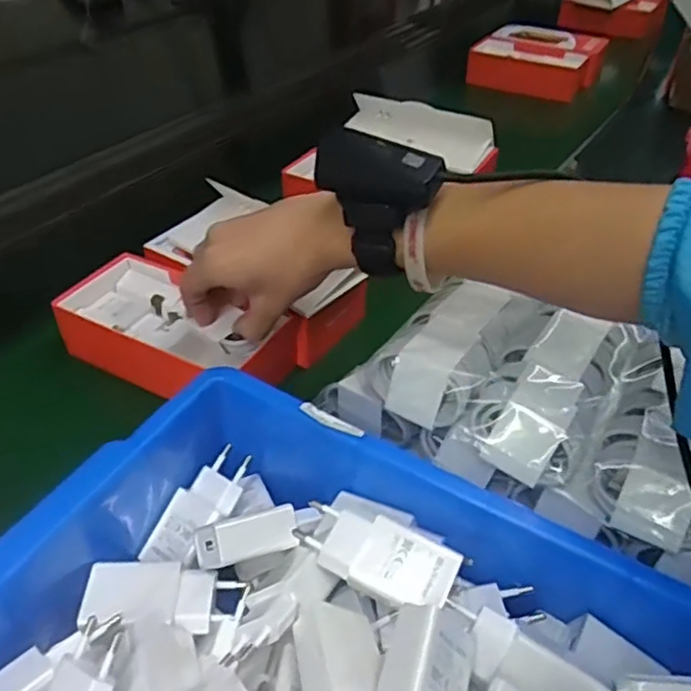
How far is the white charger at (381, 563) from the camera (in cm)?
32.5
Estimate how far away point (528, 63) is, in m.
1.028
